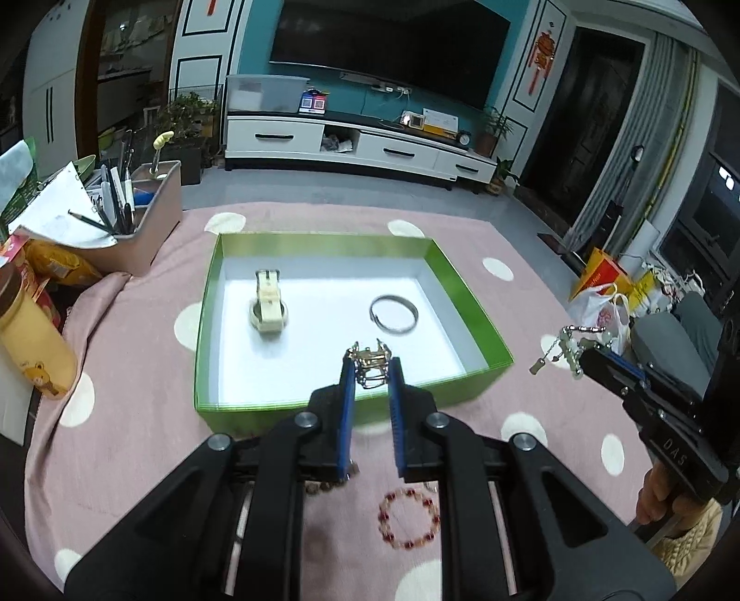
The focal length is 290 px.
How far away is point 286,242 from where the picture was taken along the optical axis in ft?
1.036

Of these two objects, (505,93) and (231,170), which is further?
(505,93)

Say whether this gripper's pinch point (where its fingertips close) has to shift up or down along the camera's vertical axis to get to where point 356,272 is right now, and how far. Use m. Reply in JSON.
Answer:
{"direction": "up", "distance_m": 0.062}

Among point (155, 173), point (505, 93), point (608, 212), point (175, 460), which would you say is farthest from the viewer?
point (505, 93)

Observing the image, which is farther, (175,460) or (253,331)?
(253,331)

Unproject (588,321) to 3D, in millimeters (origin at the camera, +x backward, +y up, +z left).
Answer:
(-815, -106, -806)

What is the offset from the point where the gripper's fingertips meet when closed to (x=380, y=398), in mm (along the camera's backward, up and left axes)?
(-68, -42, -8)

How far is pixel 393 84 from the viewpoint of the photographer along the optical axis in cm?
163.6

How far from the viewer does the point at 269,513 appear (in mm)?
44

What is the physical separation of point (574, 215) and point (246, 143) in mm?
2879

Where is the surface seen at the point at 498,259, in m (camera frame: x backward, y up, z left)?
(-0.549, 0.070, -0.269)

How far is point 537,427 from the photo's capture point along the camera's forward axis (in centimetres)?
27.6

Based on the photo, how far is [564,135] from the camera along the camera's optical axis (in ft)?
6.912

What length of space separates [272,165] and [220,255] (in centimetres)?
161.9

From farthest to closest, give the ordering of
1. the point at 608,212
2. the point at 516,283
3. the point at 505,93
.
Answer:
the point at 505,93, the point at 608,212, the point at 516,283

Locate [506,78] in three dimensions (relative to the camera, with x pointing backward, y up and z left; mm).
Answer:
(-1698, 1831, -1167)

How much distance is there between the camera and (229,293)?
31.4 centimetres

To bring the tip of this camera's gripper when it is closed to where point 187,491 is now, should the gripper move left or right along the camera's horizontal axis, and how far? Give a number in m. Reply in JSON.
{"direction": "left", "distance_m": 0.045}

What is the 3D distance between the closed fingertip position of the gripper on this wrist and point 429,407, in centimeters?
5.0

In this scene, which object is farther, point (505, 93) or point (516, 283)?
point (505, 93)

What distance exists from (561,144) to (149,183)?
3320mm

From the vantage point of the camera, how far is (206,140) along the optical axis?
51.98 inches

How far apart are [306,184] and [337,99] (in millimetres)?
732

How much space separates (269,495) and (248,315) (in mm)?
277

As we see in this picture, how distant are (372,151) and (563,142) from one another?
2172 mm

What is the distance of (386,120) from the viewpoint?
5.927ft

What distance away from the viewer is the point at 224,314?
29.1cm
